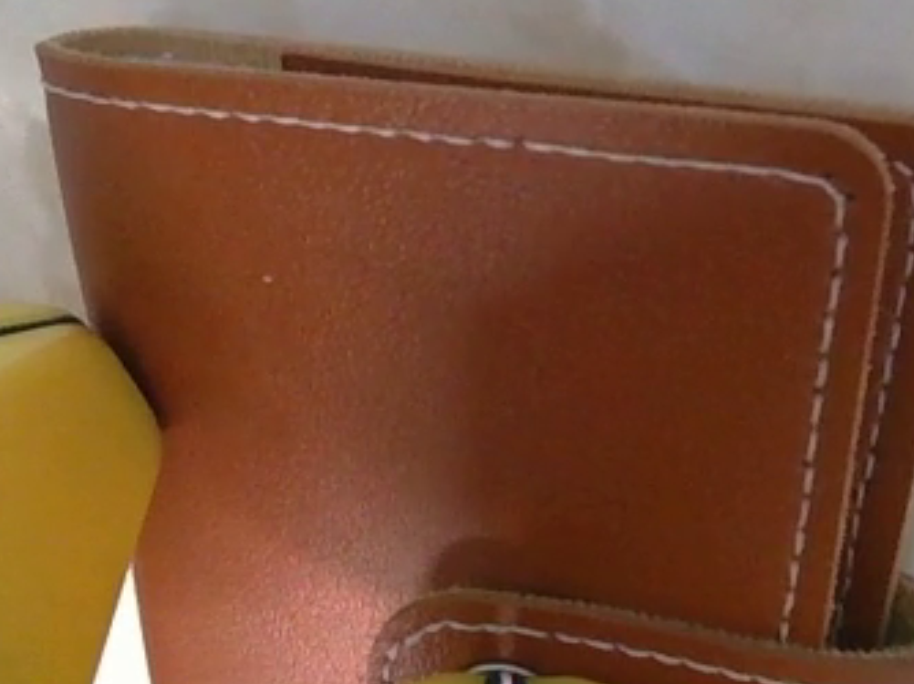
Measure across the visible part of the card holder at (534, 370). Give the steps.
Physical span ≈ 4.9 cm
Edges: (487, 659), (505, 68)
Span in the image = √((505 − 487)² + (659 − 68)²) = 591 px
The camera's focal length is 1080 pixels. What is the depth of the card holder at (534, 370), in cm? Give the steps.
Depth = focal length × physical span ÷ span in the image = 1080 × 4.9 ÷ 591 = 9.0 cm
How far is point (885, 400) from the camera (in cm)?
7.9
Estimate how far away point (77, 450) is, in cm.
9.1
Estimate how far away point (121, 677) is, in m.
0.150
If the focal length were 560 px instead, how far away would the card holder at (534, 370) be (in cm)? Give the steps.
Depth = focal length × physical span ÷ span in the image = 560 × 4.9 ÷ 591 = 4.6 cm
